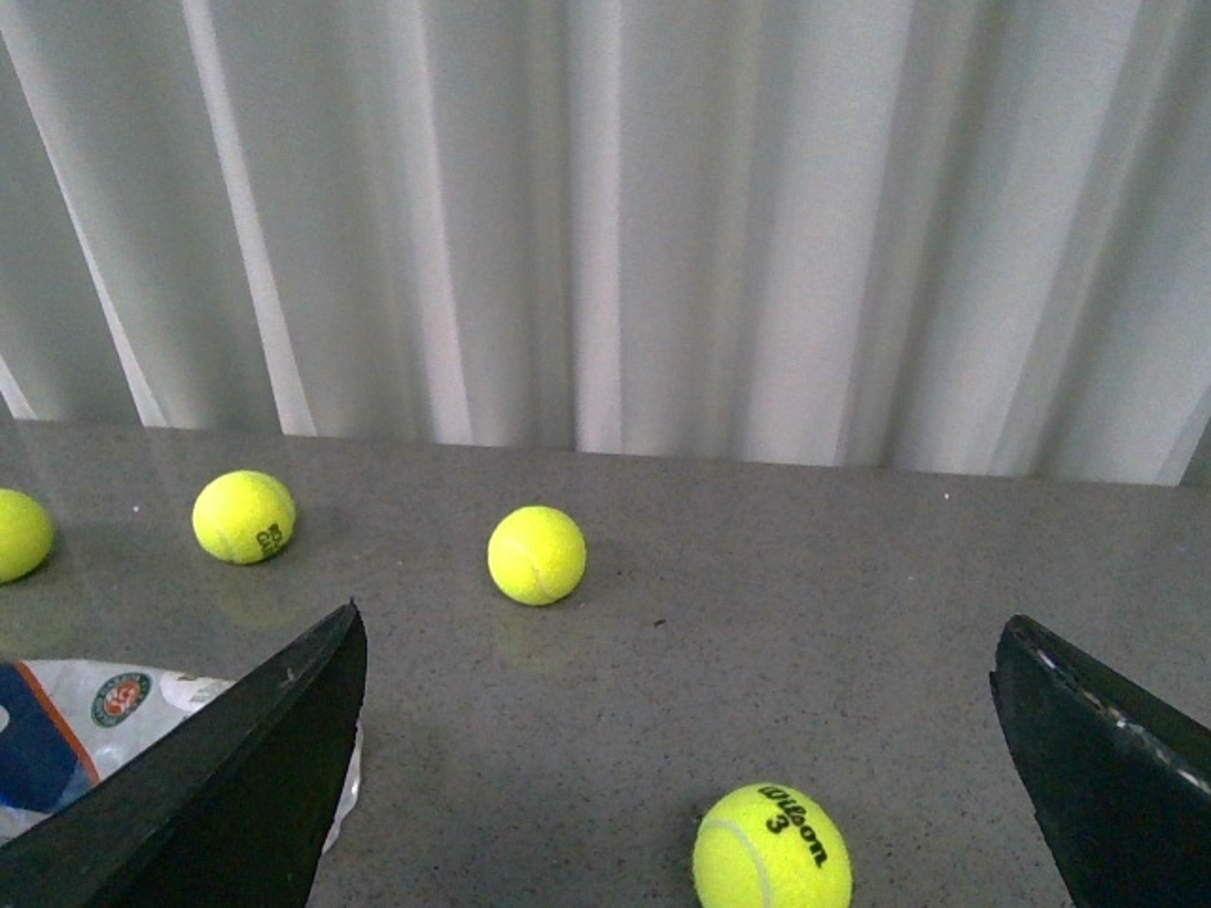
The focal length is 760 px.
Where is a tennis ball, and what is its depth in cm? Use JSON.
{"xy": [767, 850], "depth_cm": 30.8}
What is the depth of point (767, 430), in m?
0.715
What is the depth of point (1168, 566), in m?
0.584
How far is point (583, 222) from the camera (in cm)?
61.9
